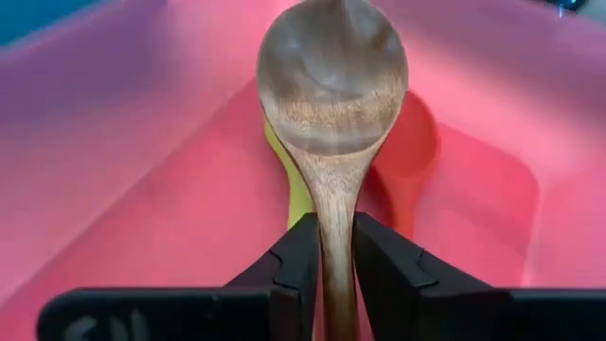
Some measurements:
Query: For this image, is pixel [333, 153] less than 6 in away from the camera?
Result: Yep
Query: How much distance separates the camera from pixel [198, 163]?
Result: 14.9 cm
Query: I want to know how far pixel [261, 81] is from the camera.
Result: 10.6 cm
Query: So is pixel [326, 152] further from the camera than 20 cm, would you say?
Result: Nope
